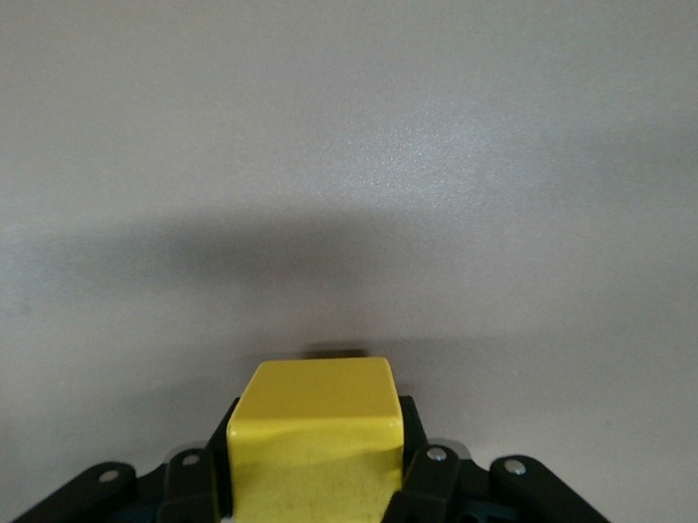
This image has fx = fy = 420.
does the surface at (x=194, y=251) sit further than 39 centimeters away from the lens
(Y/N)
N
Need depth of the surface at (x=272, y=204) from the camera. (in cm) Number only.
16.6
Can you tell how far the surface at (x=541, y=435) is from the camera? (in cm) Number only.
17.9
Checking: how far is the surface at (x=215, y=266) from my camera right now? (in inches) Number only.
6.6
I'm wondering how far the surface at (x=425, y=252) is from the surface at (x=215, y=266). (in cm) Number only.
8.4
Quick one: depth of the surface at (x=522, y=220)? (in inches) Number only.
6.6
